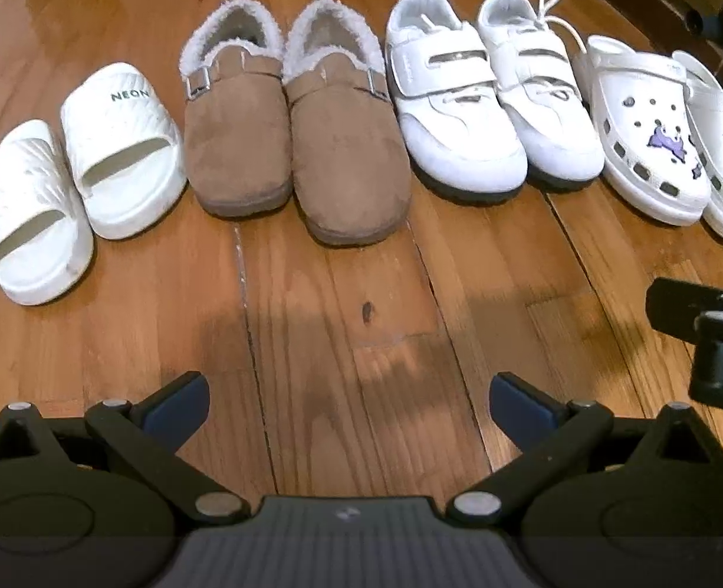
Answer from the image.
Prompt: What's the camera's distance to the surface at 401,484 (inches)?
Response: 10.5 in

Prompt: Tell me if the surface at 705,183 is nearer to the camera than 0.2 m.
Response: No

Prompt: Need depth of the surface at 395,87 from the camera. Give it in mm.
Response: 369 mm

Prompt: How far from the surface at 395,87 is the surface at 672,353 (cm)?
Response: 34.0 cm

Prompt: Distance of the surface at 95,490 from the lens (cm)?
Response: 6.0 cm

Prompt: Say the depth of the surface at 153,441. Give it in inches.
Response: 3.2 in

